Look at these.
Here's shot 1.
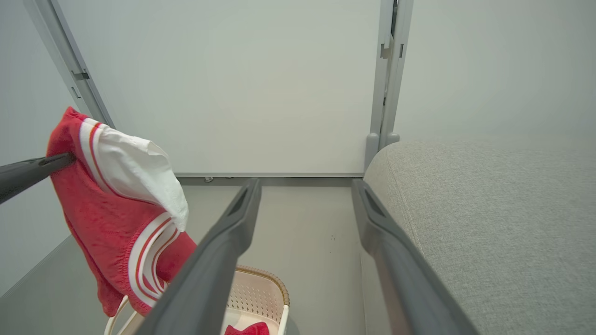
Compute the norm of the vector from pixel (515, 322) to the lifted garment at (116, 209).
37.9 centimetres

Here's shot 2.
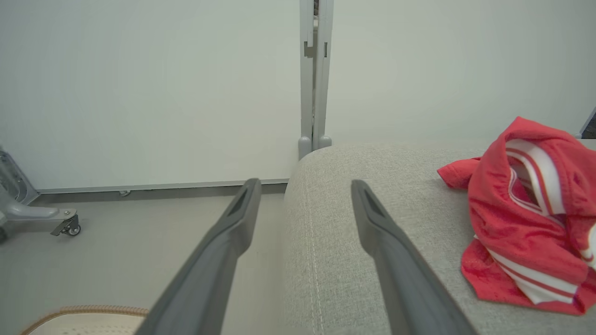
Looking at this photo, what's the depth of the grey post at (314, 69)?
61.8 centimetres

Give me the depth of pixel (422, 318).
5.3 centimetres

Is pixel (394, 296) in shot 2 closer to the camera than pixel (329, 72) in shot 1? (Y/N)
Y

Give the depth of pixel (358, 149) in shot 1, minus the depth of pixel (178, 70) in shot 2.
19.7 centimetres

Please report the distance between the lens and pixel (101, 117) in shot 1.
81.6 centimetres

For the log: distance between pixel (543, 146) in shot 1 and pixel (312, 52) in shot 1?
55.2 centimetres

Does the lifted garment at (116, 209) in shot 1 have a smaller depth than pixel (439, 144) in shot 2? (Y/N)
Y

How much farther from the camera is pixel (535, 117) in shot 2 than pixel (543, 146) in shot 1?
34.4 centimetres

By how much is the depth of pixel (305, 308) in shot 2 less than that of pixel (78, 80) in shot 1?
51.4 centimetres

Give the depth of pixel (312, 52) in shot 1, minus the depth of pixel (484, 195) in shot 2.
45.4 centimetres

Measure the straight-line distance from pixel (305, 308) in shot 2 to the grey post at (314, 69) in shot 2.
56.7 centimetres

